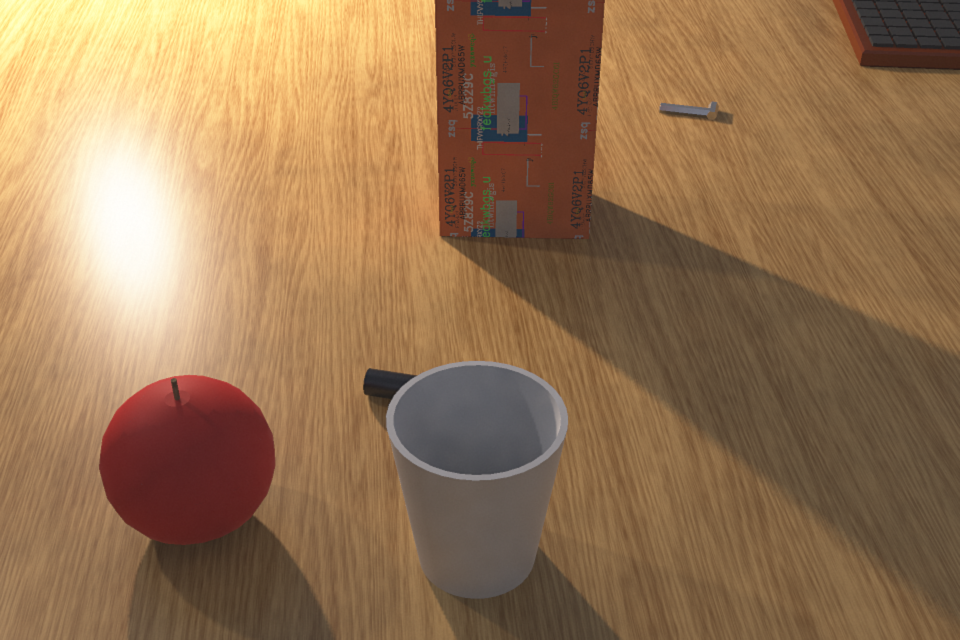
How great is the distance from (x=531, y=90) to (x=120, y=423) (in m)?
0.31

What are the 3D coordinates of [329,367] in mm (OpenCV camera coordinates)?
(-81, 26, 641)

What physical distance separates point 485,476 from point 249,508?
122 millimetres

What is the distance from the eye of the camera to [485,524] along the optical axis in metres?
0.47

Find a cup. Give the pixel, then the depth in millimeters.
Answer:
[477, 436], 530 millimeters

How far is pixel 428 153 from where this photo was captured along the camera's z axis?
0.84 metres

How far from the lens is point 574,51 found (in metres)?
0.67

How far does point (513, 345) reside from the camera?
0.66 meters

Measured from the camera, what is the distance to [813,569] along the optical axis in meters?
0.53

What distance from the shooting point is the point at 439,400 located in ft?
1.69

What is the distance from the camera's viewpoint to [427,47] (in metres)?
0.99

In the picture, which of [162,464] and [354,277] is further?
[354,277]

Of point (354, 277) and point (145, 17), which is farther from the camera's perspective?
point (145, 17)

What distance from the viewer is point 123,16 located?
3.411 ft

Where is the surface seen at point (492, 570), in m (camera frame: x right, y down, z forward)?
(0.005, 0.105, 0.499)

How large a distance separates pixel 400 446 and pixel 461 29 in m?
0.29

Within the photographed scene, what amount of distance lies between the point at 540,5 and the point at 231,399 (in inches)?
11.33

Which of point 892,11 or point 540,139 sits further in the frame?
point 892,11
